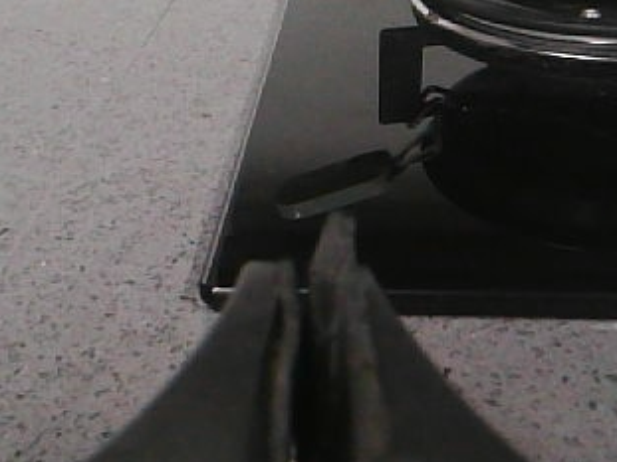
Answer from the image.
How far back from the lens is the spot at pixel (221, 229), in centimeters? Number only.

28.6

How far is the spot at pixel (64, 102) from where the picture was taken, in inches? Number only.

14.8

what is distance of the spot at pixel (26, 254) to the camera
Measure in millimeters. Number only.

284

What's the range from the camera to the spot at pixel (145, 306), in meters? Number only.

0.260

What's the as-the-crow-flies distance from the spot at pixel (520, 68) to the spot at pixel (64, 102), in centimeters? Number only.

17.8

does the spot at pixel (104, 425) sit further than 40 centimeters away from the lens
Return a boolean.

False

